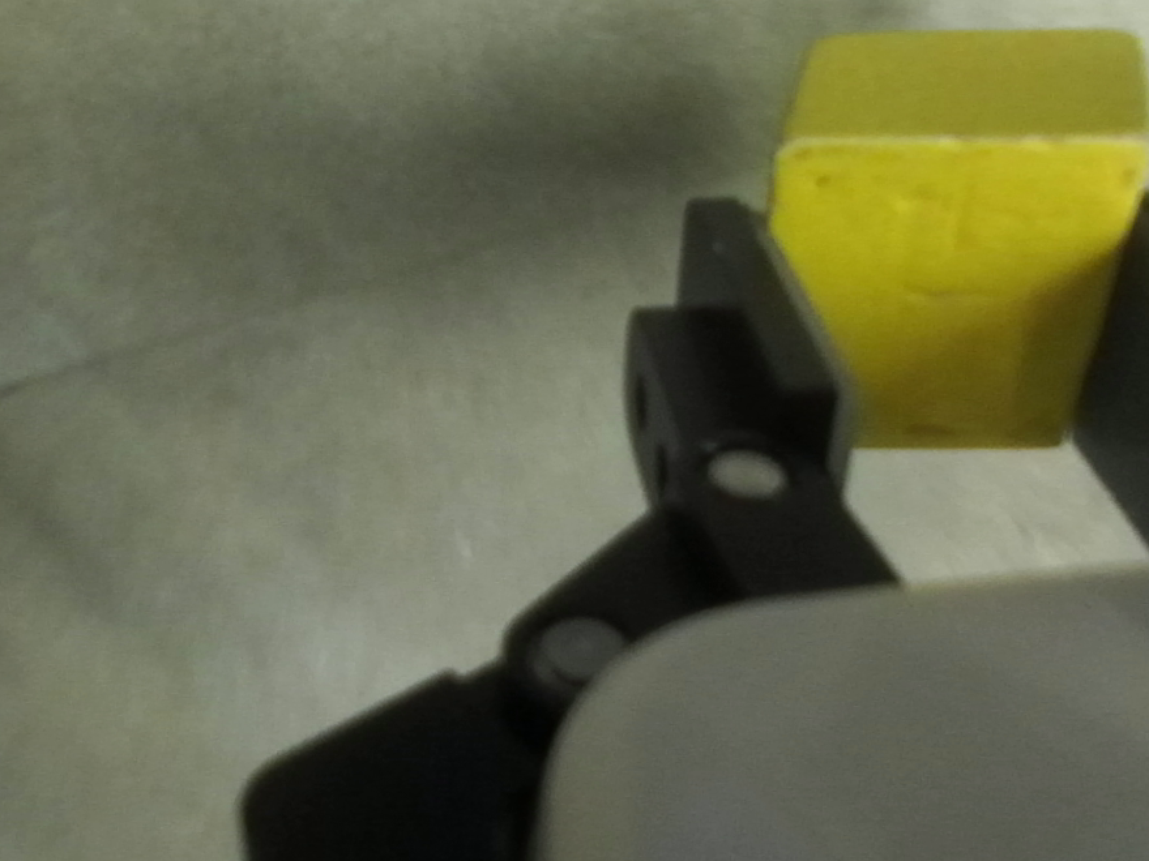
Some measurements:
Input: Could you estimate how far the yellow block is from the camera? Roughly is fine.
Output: It's 145 millimeters away.
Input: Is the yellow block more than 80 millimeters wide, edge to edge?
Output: Nope.
